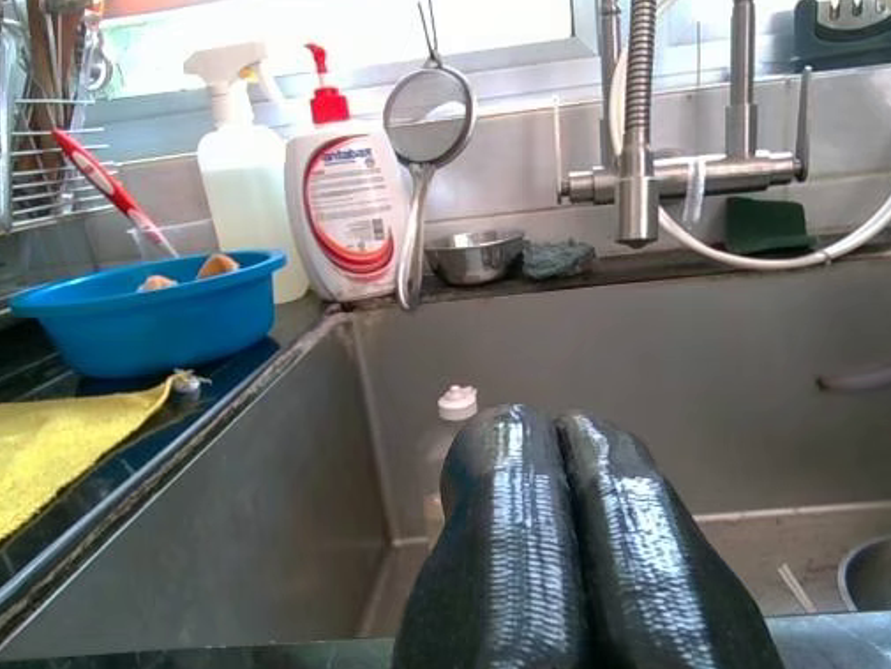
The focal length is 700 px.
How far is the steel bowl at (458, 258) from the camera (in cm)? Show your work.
True size ≈ 7.3 cm
Endpoints: (427, 258), (517, 258)
Size in pixels = 517 - 427 = 90 px
Distance from the camera = focal length × true size / size in pixels = 700 × 7.3 / 90 = 56.8 cm
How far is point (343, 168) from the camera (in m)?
0.54
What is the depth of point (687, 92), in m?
0.56
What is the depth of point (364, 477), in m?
0.57
